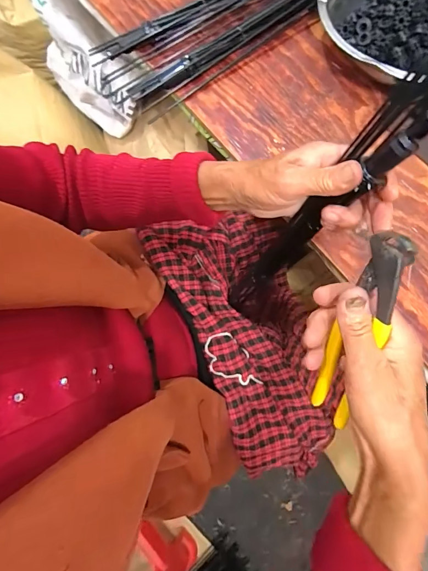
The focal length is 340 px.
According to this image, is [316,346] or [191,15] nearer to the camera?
[316,346]

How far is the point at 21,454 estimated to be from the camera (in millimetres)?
203

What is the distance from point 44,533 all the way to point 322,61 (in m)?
0.51

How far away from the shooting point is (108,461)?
217 millimetres

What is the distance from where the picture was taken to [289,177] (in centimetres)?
24.9

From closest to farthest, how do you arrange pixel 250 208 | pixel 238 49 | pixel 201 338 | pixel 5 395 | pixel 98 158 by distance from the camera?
pixel 5 395
pixel 250 208
pixel 98 158
pixel 238 49
pixel 201 338

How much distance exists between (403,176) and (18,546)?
0.44m

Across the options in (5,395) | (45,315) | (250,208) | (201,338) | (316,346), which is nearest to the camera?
(5,395)

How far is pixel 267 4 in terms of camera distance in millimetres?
387

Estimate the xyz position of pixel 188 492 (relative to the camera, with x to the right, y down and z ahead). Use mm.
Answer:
(-19, 223, 437)

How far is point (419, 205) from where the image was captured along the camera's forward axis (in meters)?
0.37

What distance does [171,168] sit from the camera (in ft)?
1.05

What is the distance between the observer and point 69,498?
18.9 centimetres

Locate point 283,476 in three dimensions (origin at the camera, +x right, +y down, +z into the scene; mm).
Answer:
(225, 537, 1077)

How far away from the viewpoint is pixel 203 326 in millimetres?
494

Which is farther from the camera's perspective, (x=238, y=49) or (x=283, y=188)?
(x=238, y=49)

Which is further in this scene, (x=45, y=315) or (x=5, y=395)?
(x=45, y=315)

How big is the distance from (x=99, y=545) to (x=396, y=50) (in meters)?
0.51

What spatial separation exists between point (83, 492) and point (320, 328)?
171 mm

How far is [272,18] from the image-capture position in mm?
383

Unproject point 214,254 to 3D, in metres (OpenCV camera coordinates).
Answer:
(0.008, -0.059, 0.533)

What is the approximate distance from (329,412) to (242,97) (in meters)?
0.48

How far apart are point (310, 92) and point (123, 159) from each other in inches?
9.77
